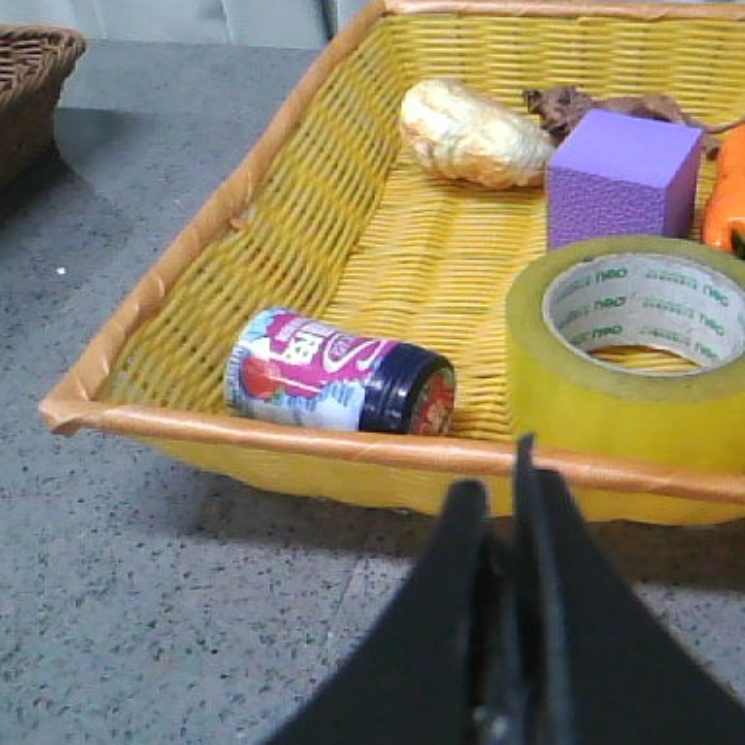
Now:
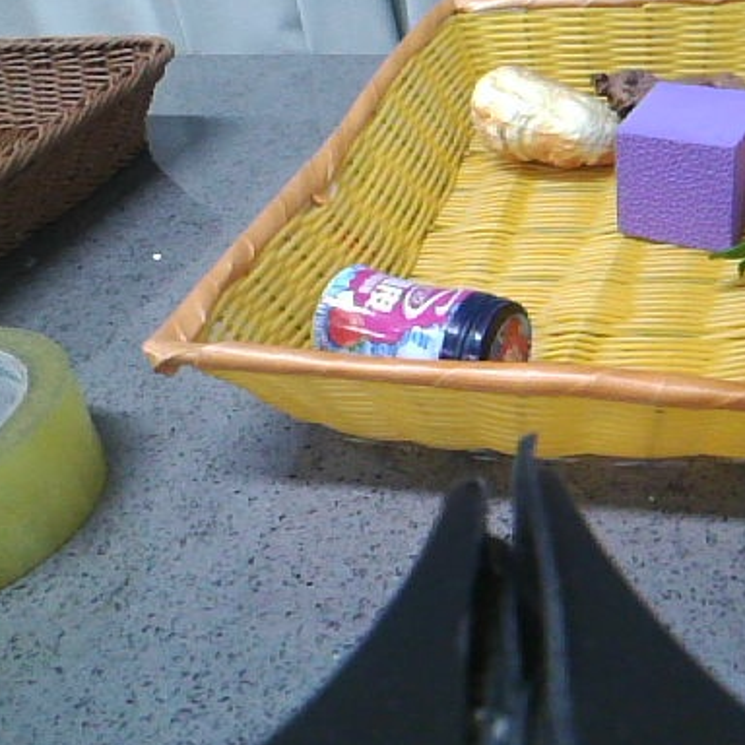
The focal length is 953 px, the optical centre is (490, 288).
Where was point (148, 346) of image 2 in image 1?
[46, 404]
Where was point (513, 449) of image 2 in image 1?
[432, 505]
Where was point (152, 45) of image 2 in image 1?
[61, 38]
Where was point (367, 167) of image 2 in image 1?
[289, 185]
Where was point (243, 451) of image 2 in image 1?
[147, 498]
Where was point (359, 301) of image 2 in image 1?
[277, 349]
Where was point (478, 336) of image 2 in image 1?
[401, 393]
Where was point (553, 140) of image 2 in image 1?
[484, 162]
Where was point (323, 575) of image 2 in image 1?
[228, 641]
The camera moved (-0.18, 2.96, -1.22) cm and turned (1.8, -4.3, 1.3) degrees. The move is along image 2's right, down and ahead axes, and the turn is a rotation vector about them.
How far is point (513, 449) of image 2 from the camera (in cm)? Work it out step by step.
Match in image 1: (432, 505)
Lens distortion: small
With the camera's turn undone = (432, 505) rotated by (-1.8, 4.3, -1.3) degrees = (509, 537)
Disparity in y = 537 - 449 = 88 px
Pixels from centre = 537 - 288 = 249 px
Depth = (focal length * move down - pixels from centre * move ahead) / disparity = (953 * 2.96 - 249 * (-1.22)) / 88 = (2820.88 - (-303.78)) / 88 = 3124.66 / 88 = 35.5 cm
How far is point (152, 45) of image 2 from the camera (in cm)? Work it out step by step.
Match in image 1: (61, 38)
Lens distortion: small
With the camera's turn undone = (61, 38) rotated by (-1.8, 4.3, -1.3) degrees = (142, 85)
Disparity in y = 85 - 45 = 40 px
Pixels from centre = 85 - 288 = -203 px
Depth = (focal length * move down - pixels from centre * move ahead) / disparity = (953 * 2.96 - (-203) * (-1.22)) / 40 = (2820.88 - 247.66) / 40 = 2573.22 / 40 = 64.3 cm
